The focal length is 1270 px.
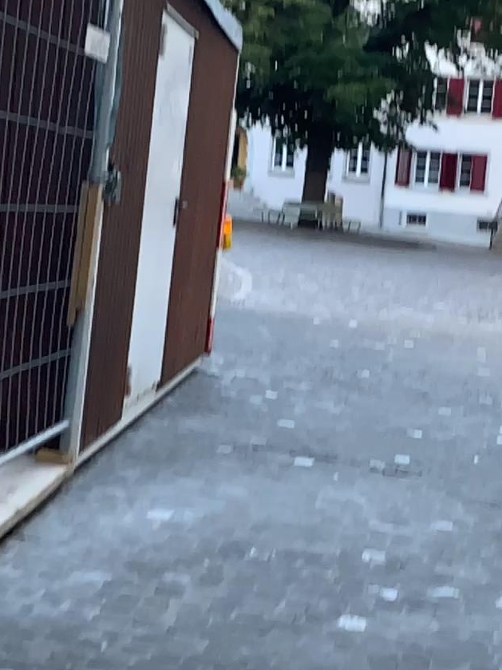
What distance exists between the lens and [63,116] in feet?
15.3

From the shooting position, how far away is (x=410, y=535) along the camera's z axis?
4917mm

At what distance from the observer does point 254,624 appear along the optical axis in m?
3.90

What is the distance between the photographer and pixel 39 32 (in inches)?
168

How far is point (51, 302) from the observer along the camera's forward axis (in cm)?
485

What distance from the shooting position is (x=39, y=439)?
488 centimetres

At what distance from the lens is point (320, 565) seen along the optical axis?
14.8 feet
